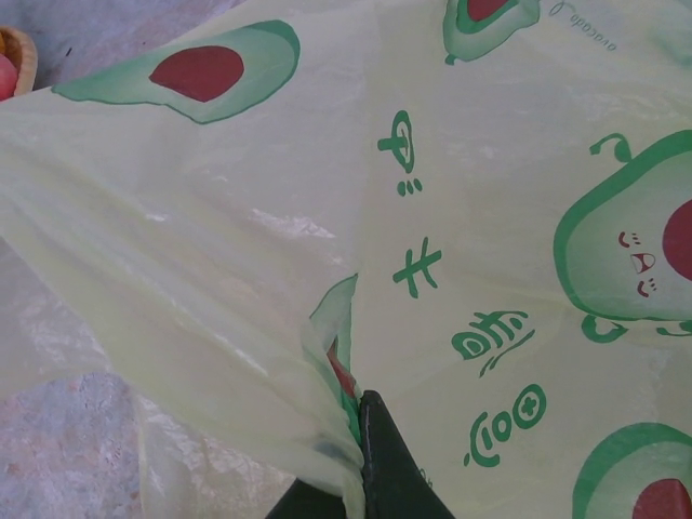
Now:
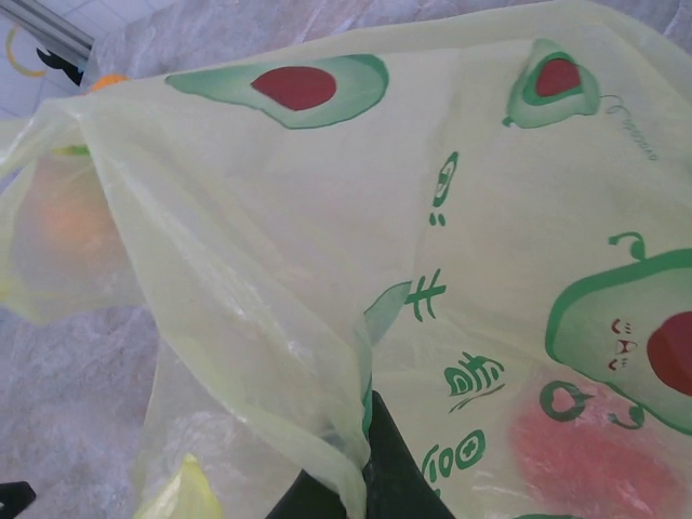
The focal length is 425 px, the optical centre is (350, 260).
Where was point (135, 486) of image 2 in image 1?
out of view
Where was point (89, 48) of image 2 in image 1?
out of view
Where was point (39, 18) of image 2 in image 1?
out of view
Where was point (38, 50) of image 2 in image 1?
out of view
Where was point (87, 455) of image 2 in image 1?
out of view
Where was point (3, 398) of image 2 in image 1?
out of view
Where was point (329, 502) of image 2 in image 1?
on the gripper
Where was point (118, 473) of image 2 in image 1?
out of view
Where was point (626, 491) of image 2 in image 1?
out of view
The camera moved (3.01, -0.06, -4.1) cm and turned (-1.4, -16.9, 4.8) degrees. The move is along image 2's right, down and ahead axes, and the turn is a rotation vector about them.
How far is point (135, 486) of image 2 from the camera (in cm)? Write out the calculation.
Match in image 1: out of view, so can't triangulate
Depth by eye ≈ 35.2 cm
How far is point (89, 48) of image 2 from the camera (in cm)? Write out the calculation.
Match in image 1: out of view, so can't triangulate
Depth by eye ≈ 69.9 cm
